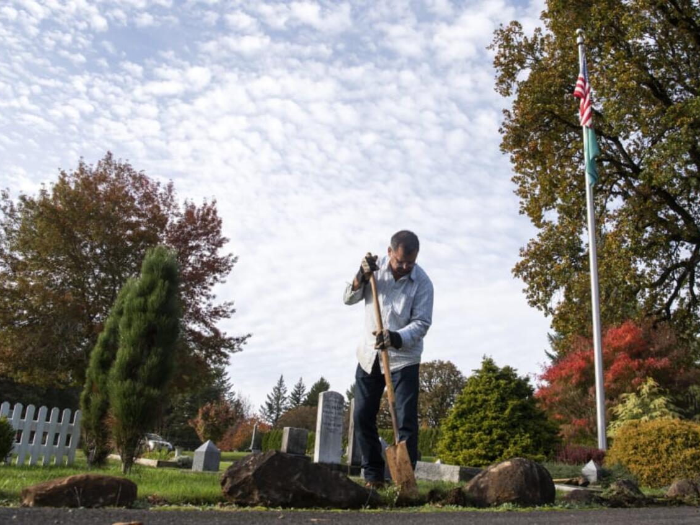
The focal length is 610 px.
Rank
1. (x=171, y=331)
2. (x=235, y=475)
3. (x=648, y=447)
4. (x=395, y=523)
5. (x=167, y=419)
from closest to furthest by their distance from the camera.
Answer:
(x=395, y=523)
(x=235, y=475)
(x=171, y=331)
(x=648, y=447)
(x=167, y=419)

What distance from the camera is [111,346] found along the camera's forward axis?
946cm

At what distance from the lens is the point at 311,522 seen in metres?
3.43

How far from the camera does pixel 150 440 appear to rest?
2578cm

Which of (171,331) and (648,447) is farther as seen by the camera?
(648,447)

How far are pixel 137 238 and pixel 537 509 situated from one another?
15957mm

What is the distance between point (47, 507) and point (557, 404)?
26885mm

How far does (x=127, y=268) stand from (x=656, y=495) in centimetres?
1555

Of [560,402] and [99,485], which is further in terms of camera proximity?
[560,402]

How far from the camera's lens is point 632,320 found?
18810 millimetres

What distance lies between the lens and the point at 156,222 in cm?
1882

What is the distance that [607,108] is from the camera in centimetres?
1389

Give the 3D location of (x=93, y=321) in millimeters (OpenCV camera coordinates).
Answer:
(-7642, 1759, 18137)

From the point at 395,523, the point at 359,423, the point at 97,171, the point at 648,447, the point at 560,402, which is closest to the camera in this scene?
the point at 395,523

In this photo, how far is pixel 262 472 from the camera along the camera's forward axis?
13.6 feet

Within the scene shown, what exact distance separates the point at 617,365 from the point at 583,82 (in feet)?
44.1

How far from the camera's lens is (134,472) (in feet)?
24.6

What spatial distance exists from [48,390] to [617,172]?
31.7 m

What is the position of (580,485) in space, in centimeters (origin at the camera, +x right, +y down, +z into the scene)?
(353, 342, 926)

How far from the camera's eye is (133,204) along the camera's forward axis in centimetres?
1882

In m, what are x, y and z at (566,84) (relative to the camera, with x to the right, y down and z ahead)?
(5.82, -4.79, 16.28)

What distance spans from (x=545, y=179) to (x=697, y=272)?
5.32m

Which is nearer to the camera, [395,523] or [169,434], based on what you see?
[395,523]
